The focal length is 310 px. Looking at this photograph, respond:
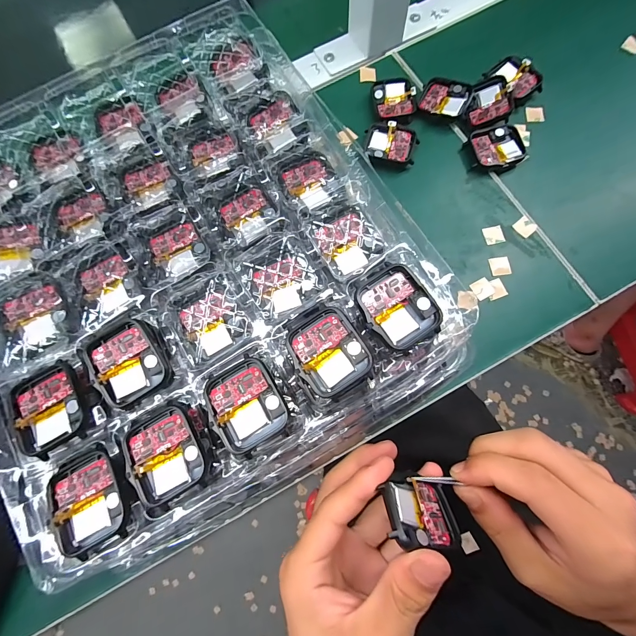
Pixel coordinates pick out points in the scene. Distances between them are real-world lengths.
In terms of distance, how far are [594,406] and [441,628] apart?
39.22 inches

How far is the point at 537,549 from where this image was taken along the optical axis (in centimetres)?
17.6

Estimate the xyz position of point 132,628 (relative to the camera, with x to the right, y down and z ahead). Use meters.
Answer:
(-0.482, 0.809, 0.819)

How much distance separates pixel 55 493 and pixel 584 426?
1.229 metres

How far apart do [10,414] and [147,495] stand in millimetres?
93

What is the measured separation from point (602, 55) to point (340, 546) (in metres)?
0.490

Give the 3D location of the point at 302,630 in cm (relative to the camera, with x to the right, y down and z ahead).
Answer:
(-0.8, 16.1, 16.2)

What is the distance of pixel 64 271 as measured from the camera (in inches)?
7.96

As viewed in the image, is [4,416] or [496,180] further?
[496,180]

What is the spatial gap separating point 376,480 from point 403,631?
62mm

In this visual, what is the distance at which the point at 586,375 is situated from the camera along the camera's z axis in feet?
3.194

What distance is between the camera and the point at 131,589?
2.754ft

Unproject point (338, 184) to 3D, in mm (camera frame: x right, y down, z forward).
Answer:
(14, -90, 214)

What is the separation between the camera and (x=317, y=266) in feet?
0.639

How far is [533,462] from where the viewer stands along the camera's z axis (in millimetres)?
171

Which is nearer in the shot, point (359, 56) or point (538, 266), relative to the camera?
point (538, 266)

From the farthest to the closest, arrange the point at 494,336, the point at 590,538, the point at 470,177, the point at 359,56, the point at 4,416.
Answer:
1. the point at 359,56
2. the point at 470,177
3. the point at 494,336
4. the point at 4,416
5. the point at 590,538

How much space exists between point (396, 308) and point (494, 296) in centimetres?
12.1

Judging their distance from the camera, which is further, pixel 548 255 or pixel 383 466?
pixel 548 255

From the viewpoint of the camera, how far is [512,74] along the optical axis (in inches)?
11.42

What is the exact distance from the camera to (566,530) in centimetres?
15.5

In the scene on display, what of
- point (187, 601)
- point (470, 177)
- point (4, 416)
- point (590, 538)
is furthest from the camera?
point (187, 601)

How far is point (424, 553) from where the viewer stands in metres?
0.146
